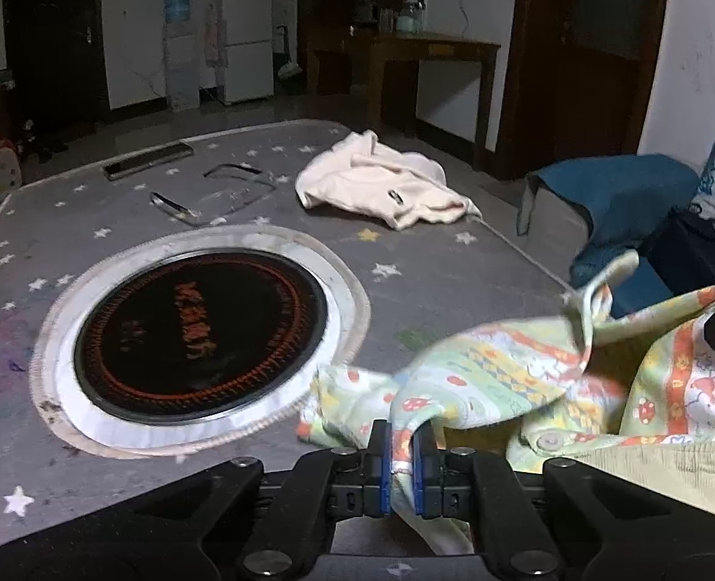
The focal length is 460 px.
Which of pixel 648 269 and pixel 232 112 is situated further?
pixel 232 112

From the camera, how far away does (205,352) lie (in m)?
0.351

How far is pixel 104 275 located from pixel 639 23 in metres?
2.226

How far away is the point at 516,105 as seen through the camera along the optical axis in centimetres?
215.4

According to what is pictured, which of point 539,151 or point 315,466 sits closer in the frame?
point 315,466

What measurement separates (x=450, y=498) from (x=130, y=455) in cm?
24.9

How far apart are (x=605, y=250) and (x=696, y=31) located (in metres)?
1.064

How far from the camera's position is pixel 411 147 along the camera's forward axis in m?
2.884

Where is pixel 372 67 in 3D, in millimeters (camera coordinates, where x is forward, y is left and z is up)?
(1926, -50, 1025)

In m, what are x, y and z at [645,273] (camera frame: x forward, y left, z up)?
(1.007, -0.735, 0.054)

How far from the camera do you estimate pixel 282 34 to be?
4113mm

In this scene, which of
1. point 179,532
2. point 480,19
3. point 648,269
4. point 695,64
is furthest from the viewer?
point 480,19

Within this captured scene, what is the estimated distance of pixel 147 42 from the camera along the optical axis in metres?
3.684

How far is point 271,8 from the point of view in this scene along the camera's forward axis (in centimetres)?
370.1

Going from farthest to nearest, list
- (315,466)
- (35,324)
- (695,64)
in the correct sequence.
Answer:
(695,64) → (35,324) → (315,466)

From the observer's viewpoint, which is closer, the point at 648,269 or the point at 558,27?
the point at 648,269

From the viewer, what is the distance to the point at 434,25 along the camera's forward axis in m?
2.502

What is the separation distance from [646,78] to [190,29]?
4.006 meters

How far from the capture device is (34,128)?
348.6 centimetres

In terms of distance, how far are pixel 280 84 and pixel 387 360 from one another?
14.740ft

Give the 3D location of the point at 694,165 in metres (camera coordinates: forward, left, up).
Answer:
(1.282, -1.199, 0.482)

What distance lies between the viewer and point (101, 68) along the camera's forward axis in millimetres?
3595

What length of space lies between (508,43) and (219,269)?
7.343 ft
